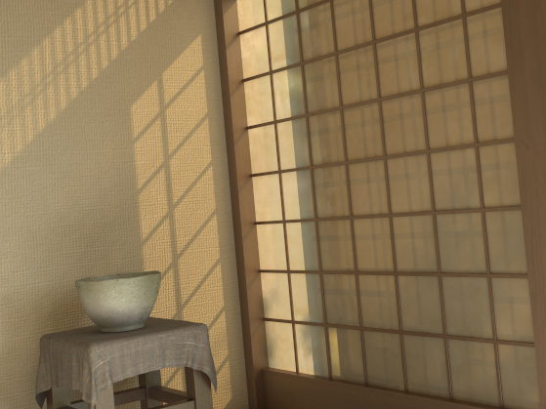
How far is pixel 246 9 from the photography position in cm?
446

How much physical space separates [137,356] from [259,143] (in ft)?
4.70

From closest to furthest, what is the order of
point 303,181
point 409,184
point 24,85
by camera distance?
point 409,184, point 24,85, point 303,181

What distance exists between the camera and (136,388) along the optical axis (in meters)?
3.99

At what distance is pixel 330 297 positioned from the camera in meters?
4.08

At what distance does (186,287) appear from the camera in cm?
436

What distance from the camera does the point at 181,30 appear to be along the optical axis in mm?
4410

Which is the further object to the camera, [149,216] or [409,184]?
[149,216]

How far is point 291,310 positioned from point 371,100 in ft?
3.91

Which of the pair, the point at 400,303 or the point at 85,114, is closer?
the point at 400,303

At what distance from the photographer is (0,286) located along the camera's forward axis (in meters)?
3.82

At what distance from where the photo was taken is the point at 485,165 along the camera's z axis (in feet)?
10.7

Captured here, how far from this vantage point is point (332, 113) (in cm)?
396

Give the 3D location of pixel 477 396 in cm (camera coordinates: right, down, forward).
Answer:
(80, 75, 339)

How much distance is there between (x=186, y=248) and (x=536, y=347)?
193cm

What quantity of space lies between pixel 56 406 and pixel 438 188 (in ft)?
6.05

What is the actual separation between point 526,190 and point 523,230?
203 millimetres

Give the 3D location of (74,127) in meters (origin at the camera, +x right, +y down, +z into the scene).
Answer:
(-0.93, -0.36, 4.05)

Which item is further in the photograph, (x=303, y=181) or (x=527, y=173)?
(x=303, y=181)

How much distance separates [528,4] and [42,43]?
7.23ft

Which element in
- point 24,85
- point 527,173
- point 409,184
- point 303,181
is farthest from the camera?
point 303,181

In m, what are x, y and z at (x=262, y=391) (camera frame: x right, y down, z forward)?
(-0.05, 0.96, 4.50)

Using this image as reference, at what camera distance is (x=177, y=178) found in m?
4.36
